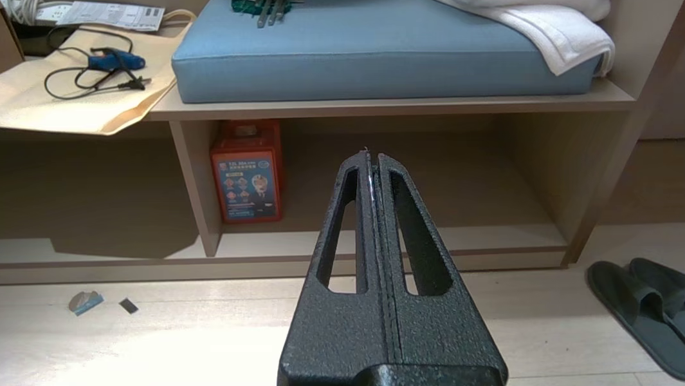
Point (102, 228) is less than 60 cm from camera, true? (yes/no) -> No
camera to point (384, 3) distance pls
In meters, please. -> Looks like 0.824 m.
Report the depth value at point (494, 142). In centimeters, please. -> It's about 123.9 cm away.
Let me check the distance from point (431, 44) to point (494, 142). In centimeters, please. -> Around 63.9 cm.
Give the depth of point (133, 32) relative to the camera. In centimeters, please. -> It's roughly 93.7 cm from the lens.
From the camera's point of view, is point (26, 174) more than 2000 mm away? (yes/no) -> No
